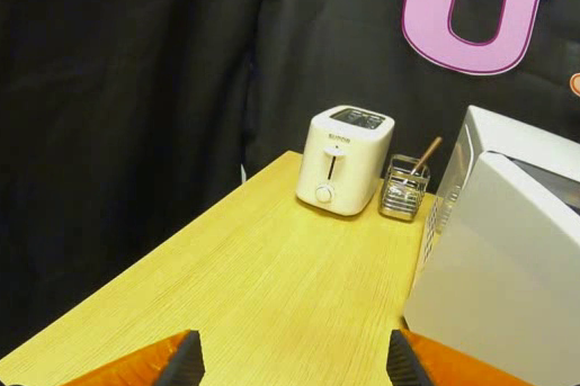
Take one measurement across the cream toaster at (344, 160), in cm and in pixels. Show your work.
True size ≈ 13.3 cm
Edges: (305, 149), (380, 170)
Size in pixels = √((380 - 305)² + (170 - 149)²) = 78 px
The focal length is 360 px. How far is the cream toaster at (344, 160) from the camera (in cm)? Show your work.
Depth = focal length × true size / size in pixels = 360 × 13.3 / 78 = 61.4 cm
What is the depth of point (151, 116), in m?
0.613
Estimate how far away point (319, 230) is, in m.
0.560
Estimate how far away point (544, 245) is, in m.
0.206
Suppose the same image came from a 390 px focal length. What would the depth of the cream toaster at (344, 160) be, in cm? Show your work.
Depth = focal length × true size / size in pixels = 390 × 13.3 / 78 = 66.5 cm
